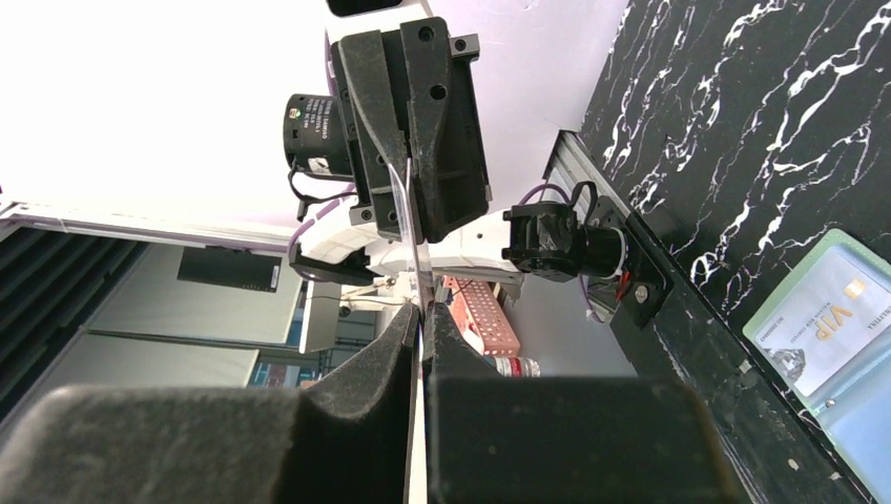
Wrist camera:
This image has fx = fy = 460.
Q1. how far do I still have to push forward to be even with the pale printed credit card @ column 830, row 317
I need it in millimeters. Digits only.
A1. 73

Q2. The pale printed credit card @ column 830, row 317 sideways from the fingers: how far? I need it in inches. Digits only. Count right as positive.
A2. +10.2

